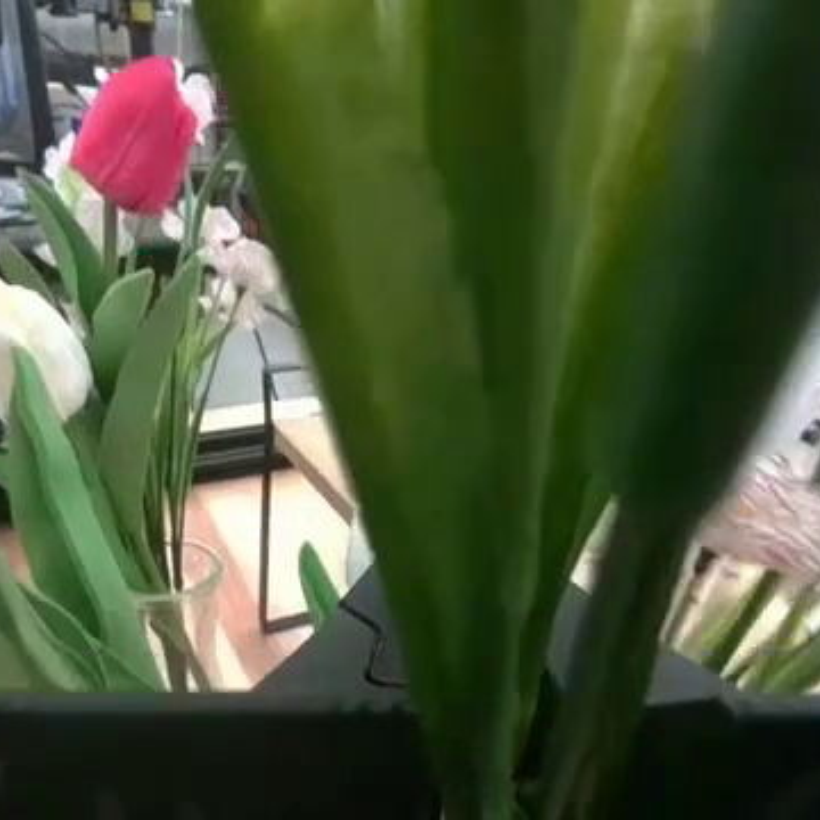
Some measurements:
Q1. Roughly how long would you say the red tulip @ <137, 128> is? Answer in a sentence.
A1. The estimate for the length of the red tulip @ <137, 128> is 46 mm.

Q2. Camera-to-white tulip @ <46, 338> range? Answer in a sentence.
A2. The white tulip @ <46, 338> has a depth from the camera of 207 mm.

